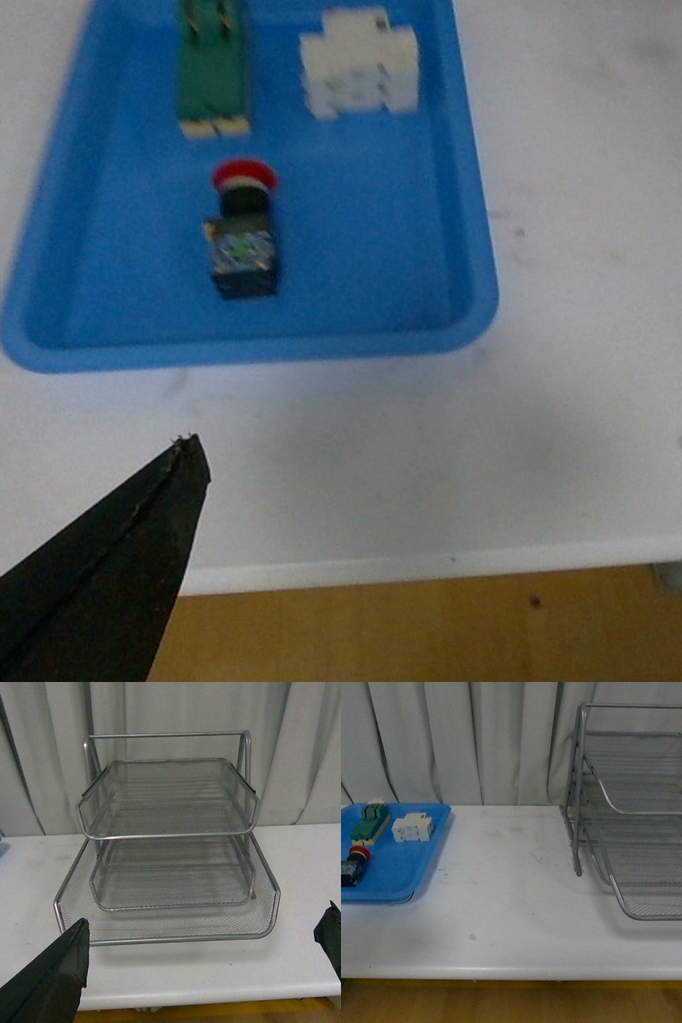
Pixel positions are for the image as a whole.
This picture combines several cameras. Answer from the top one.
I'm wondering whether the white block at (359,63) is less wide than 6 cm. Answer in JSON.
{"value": false}
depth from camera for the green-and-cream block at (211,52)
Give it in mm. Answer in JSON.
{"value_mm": 425}
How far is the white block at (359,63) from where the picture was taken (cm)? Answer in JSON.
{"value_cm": 41.2}
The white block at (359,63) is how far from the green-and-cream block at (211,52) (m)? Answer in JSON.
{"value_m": 0.099}
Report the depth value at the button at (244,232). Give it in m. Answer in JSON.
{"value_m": 0.348}
